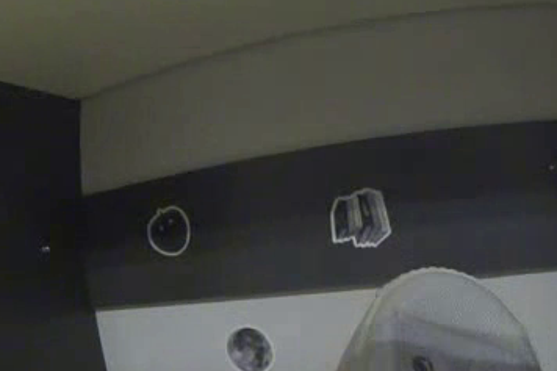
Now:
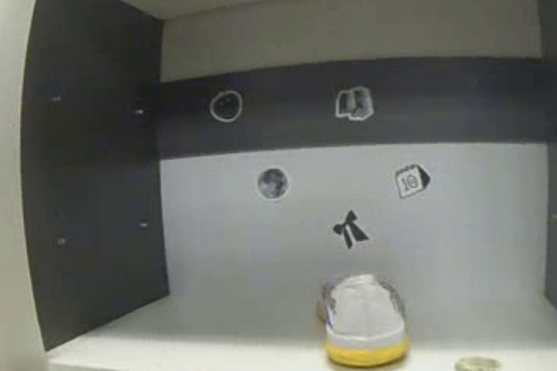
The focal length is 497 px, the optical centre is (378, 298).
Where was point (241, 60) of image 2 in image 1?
[184, 153]
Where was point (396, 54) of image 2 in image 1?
[421, 126]
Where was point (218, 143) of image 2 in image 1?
[169, 286]
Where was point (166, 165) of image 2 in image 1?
[105, 319]
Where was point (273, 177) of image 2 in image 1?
[248, 341]
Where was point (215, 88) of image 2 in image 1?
[154, 202]
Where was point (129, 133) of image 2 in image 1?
[30, 283]
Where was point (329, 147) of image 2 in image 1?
[329, 291]
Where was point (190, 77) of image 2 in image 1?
[122, 185]
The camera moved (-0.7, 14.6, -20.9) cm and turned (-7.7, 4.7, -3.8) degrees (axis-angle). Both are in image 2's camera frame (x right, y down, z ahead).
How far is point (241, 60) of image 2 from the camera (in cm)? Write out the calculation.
Match in image 1: (184, 153)
Lens distortion: too large to triangulate
Estimated depth ≈ 55.1 cm
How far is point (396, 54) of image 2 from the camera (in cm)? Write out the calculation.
Match in image 1: (421, 126)
Lens distortion: too large to triangulate
Estimated depth ≈ 53.3 cm
